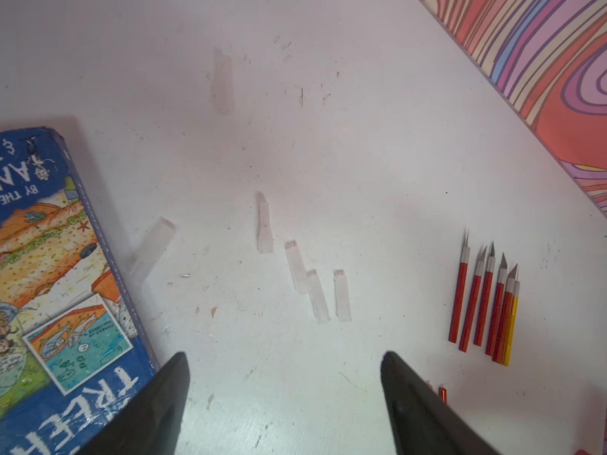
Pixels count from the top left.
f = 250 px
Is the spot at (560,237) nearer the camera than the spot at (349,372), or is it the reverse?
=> The spot at (349,372).
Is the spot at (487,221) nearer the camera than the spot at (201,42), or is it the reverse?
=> The spot at (201,42).
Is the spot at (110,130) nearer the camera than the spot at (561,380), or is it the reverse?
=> The spot at (110,130).
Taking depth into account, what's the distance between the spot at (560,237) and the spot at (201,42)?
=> About 63.3 centimeters.
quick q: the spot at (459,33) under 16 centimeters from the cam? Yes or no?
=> No.
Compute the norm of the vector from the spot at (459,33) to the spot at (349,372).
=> About 46.2 centimeters.
